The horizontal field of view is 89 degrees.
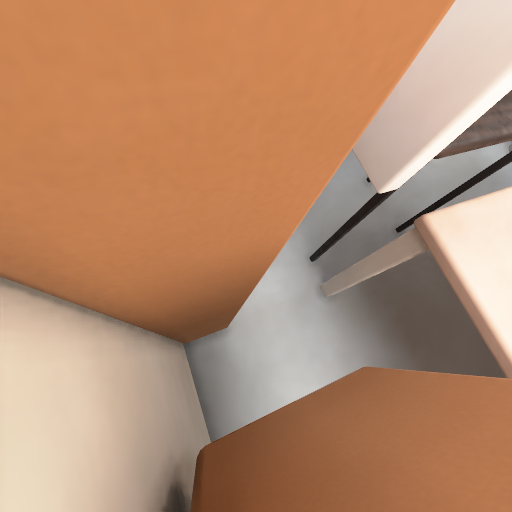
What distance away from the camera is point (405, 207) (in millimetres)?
1630

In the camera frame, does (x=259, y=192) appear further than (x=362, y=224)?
No

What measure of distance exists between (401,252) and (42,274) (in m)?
0.845

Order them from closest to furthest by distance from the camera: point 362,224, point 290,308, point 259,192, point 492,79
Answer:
point 259,192 → point 492,79 → point 290,308 → point 362,224

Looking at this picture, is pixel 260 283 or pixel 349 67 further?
pixel 260 283

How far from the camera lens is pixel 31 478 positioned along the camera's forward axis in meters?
0.124

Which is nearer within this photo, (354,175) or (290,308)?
(290,308)

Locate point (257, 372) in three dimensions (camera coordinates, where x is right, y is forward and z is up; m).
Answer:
(0.007, 1.150, -0.520)

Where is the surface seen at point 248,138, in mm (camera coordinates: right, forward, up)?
(-3, 108, 49)

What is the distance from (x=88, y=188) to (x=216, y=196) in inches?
2.33

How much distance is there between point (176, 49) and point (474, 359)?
1827 millimetres

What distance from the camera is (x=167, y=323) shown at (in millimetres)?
467

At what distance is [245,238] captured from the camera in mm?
215

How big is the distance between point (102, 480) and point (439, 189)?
2.140 metres

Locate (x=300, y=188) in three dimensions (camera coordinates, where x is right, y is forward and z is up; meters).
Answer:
(0.029, 0.168, 0.044)

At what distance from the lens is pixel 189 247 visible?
0.190 metres

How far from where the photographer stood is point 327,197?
155.4cm

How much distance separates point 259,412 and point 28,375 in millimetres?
1135

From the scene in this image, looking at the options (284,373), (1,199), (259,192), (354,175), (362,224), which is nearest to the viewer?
(1,199)

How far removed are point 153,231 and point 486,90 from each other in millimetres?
539

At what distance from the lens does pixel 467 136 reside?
2.101 ft

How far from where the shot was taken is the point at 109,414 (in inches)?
8.88

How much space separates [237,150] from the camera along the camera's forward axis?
4.44 inches
